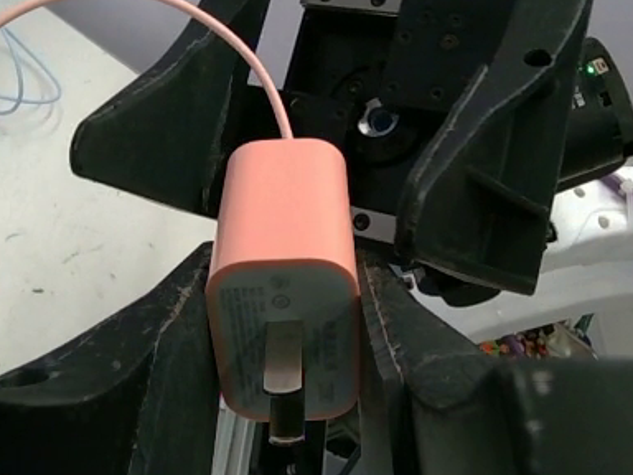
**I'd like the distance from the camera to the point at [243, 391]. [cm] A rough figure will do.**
approximately 13 centimetres

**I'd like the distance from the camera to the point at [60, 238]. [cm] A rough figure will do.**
approximately 50 centimetres

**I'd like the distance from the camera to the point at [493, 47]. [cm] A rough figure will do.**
approximately 20 centimetres

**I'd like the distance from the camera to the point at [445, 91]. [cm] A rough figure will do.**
approximately 20 centimetres

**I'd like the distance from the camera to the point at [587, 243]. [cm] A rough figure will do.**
approximately 37 centimetres

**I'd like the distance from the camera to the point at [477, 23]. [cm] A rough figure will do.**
approximately 20 centimetres

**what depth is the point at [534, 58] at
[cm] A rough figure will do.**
approximately 18 centimetres

